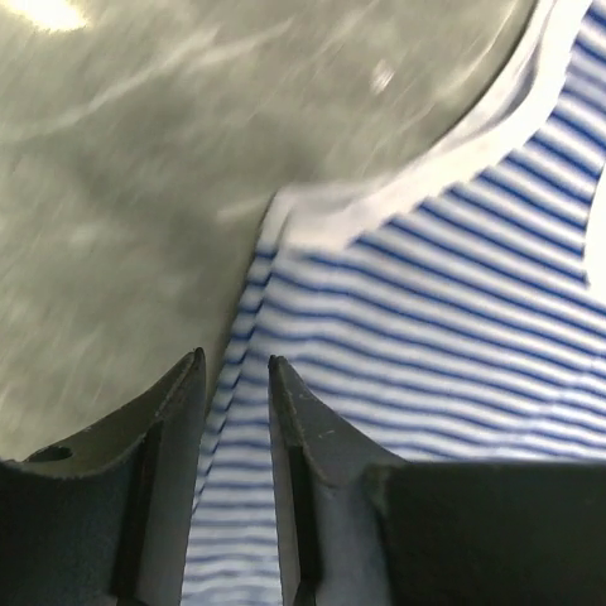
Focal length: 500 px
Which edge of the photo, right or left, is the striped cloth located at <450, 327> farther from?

left

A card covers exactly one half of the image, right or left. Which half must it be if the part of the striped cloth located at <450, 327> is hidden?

right

